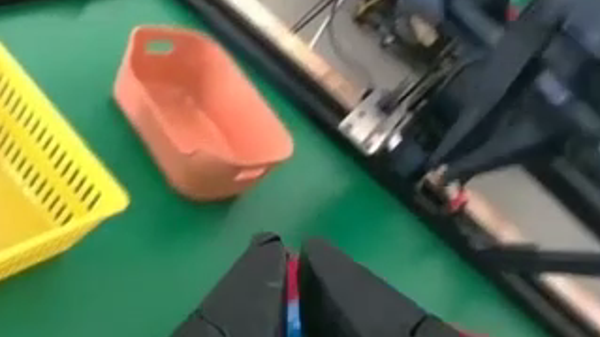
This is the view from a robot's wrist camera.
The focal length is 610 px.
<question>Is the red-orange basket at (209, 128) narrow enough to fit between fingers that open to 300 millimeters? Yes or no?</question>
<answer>yes</answer>
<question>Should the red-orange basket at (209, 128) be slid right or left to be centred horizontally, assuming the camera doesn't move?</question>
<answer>right</answer>
